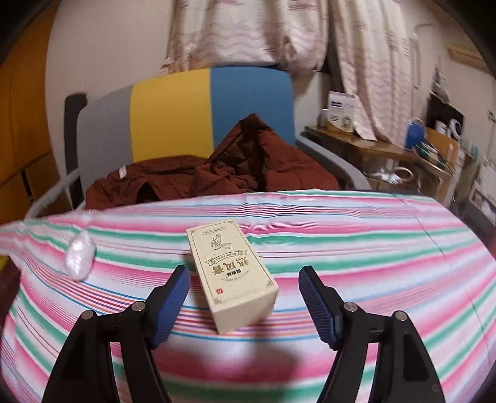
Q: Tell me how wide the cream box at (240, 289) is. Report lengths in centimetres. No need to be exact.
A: 5 cm
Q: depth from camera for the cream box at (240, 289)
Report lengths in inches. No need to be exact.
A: 5 in
